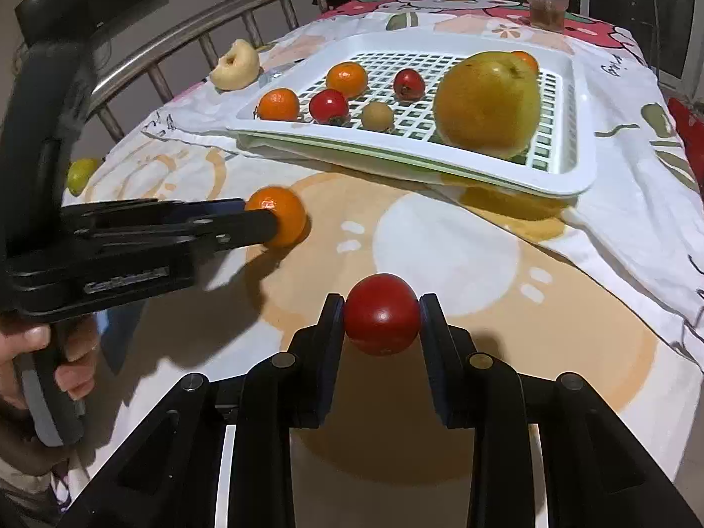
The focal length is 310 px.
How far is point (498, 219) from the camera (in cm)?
17.7
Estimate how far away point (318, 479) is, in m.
0.102
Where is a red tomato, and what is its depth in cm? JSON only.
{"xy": [381, 308], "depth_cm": 10.7}
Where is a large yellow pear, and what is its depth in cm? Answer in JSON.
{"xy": [487, 103], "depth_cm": 15.2}
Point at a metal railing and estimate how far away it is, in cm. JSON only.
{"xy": [140, 62], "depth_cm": 43.0}
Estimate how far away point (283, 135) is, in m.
0.220
